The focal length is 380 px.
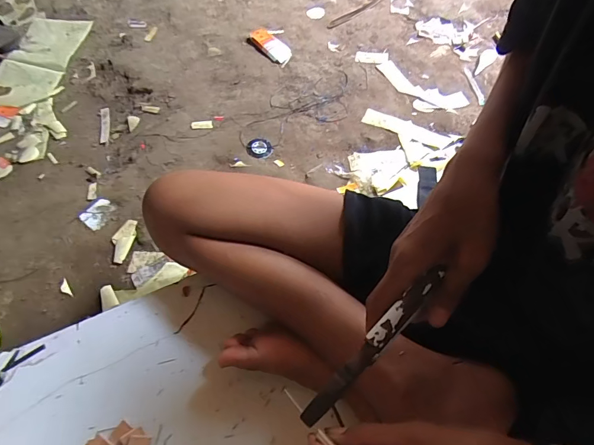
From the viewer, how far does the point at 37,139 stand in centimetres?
93.4

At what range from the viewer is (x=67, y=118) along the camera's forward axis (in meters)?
0.968

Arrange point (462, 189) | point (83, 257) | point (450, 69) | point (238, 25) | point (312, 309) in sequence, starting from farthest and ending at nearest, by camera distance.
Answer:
1. point (238, 25)
2. point (450, 69)
3. point (83, 257)
4. point (312, 309)
5. point (462, 189)

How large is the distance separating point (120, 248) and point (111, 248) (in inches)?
0.98

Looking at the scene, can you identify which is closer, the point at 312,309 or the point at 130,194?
the point at 312,309

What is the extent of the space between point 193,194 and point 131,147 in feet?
1.561

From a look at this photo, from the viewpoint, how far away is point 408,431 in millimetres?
245

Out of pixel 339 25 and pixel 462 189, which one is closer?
pixel 462 189

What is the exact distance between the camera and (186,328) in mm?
523

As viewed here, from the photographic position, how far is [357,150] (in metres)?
0.804

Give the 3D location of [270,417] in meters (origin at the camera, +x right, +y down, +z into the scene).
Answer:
(-0.031, 0.235, 0.462)

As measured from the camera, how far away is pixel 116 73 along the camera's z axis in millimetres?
986

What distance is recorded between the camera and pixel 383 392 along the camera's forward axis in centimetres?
36.9

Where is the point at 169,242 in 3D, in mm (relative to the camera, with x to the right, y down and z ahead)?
(-162, 26, 496)

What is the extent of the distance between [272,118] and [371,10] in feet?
1.550

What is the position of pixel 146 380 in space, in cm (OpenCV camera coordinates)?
(-18.9, 20.0, 49.2)

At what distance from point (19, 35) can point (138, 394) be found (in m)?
1.154

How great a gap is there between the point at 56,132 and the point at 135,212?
381 millimetres

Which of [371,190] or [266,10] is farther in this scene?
[266,10]

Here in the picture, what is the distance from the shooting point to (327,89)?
34.89 inches

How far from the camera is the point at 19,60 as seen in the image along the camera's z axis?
107.6 centimetres

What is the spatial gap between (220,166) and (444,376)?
58.7 centimetres

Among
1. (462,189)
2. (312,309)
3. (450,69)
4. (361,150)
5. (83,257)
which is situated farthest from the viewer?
(450,69)
